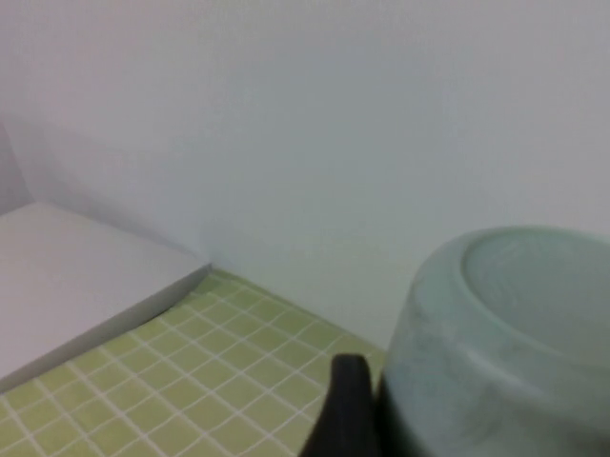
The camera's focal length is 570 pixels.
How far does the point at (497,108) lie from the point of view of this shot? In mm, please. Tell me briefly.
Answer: Approximately 466 mm.
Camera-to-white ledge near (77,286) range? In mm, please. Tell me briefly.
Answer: It's 896 mm away.
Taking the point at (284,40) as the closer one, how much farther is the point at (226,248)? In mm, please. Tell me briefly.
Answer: Depth difference is 270 mm.
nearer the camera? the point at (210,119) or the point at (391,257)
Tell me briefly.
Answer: The point at (391,257), by the look of it.
